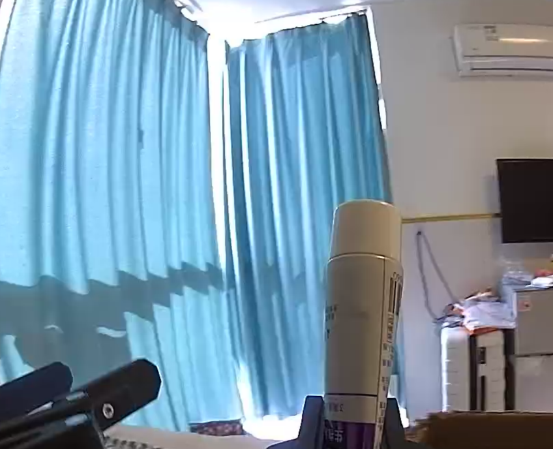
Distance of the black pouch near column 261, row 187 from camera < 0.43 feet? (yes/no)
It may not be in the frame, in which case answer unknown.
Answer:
unknown
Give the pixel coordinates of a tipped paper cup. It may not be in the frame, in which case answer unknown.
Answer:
unknown
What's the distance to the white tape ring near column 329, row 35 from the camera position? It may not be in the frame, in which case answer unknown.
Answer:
unknown
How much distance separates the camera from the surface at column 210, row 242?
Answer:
7.4 feet
